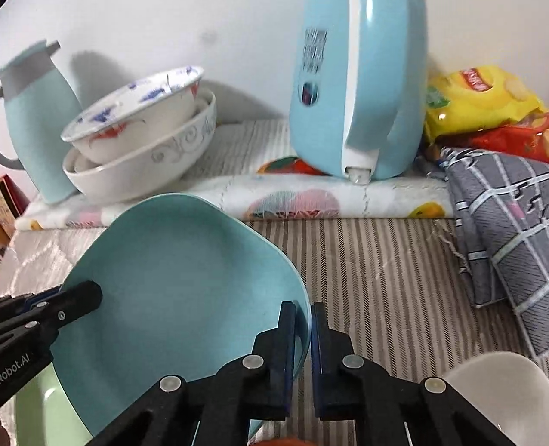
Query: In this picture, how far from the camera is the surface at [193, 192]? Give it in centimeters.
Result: Looks like 24.9 cm.
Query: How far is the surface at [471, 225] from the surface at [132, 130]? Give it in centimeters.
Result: Just about 29.9 cm.
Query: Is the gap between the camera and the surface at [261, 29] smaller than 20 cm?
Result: No.
